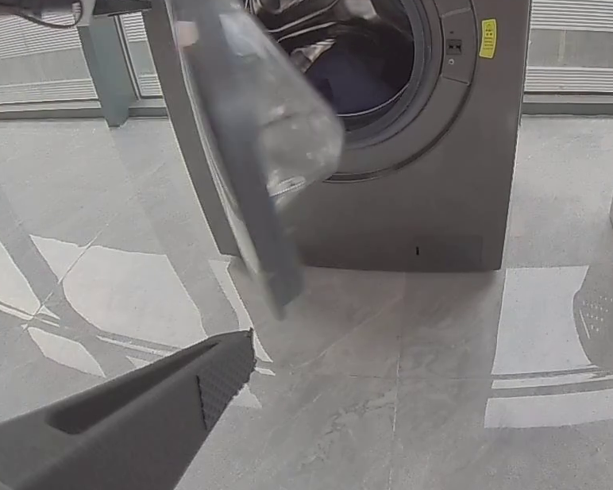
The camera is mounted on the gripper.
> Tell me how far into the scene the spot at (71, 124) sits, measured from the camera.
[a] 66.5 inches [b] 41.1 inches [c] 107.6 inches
[a]
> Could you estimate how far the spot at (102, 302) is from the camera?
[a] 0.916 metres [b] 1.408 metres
[a]
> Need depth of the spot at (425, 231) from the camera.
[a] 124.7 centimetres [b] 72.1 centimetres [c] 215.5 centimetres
[b]
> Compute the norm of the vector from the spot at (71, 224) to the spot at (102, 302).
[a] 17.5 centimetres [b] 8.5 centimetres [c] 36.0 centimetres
[c]
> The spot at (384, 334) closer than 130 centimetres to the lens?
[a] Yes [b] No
[a]
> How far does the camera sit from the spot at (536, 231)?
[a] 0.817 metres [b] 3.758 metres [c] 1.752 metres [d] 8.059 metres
[a]
